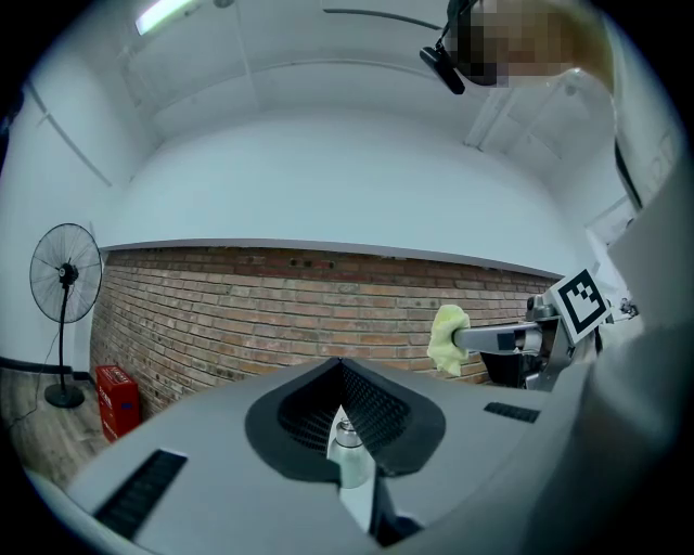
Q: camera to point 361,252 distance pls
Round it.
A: Estimated at 0.83 m.
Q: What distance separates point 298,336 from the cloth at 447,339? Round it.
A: ~0.68 m
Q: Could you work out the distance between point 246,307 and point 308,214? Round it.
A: Estimated: 0.57 m.
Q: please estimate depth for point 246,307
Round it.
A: Approximately 0.76 m.
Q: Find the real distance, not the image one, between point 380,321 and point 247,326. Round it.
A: About 0.66 m, straight-line.
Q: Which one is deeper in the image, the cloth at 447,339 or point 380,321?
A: Probably point 380,321.
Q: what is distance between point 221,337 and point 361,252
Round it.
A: Approximately 0.85 m.
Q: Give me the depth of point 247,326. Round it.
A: It's 0.73 m away.
